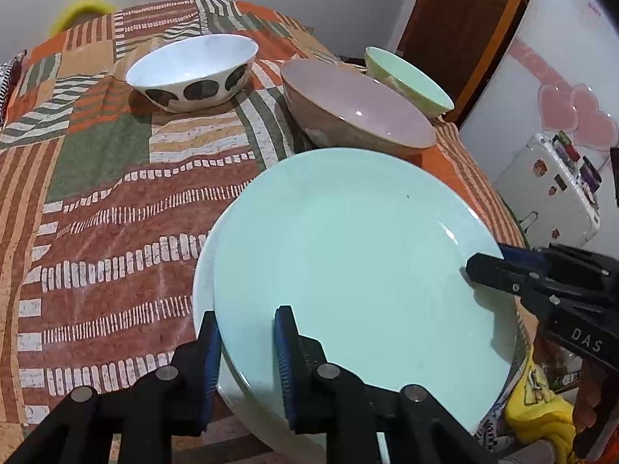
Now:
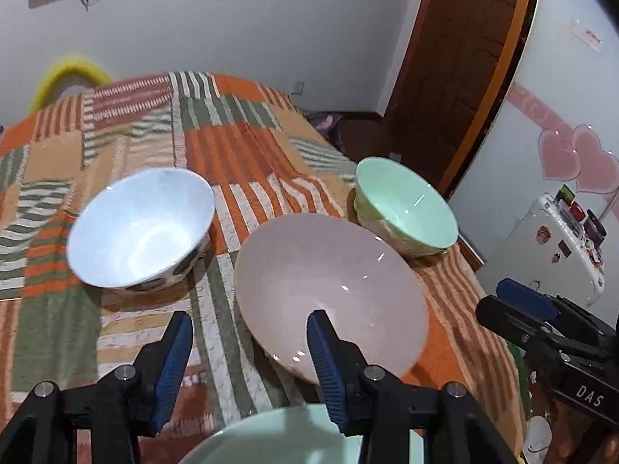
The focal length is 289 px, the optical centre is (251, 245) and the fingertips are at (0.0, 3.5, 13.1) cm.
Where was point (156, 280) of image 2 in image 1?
[212, 82]
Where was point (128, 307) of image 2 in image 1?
[179, 118]
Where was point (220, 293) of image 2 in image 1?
[262, 106]
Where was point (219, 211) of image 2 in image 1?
[254, 68]
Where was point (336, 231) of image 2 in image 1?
[353, 78]
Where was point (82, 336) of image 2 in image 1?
[131, 143]
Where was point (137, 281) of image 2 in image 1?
[196, 79]
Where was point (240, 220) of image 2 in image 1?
[273, 74]
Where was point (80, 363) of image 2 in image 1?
[127, 162]
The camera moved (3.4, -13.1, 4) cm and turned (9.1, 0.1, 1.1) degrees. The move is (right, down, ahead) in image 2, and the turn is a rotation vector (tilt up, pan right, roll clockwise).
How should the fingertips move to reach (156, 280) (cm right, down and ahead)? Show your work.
In image 1: (212, 82)
Lens distortion: too large to triangulate
Estimated depth ≈ 20.6 cm
Right of the camera ≈ -7.2 cm
Down from the camera ≈ 2.6 cm
From the fingertips = (right, down, depth) - fingertips = (-7.2, 2.6, 20.6) - (0.0, 3.5, 13.1) = (-7.2, -0.9, 7.5) cm
Between the fingers? no
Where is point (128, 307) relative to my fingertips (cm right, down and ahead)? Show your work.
In image 1: (179, 118)
Lens distortion: too large to triangulate
Estimated depth ≈ 22.7 cm
Right of the camera ≈ -10.6 cm
Down from the camera ≈ 5.3 cm
From the fingertips = (right, down, depth) - fingertips = (-10.6, 5.3, 22.7) - (0.0, 3.5, 13.1) = (-10.6, 1.8, 9.6) cm
Between the fingers? no
